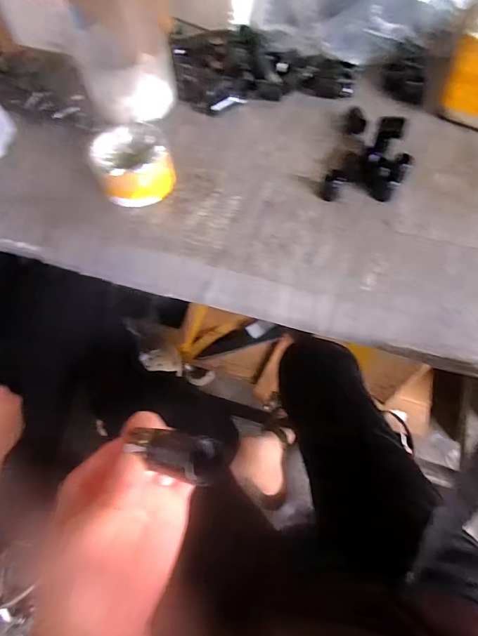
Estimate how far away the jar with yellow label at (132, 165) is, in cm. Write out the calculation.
Opposite edges: (89, 164), (174, 165)
Physical span ≈ 9.8 cm
Span in pixels = sqrt((174 - 89)^2 + (165 - 164)^2) = 85 px
Focal length ≈ 390 px
Distance from the camera = focal length * physical span / span in pixels = 390 * 9.8 / 85 = 45.0 cm
